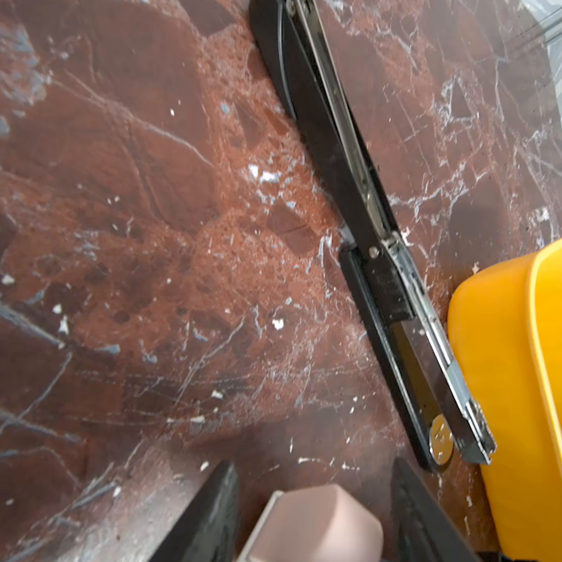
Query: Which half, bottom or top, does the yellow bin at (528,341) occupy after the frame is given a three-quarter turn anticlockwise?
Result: bottom
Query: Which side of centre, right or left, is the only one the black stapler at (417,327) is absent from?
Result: left
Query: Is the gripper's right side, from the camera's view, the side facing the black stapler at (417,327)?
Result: yes
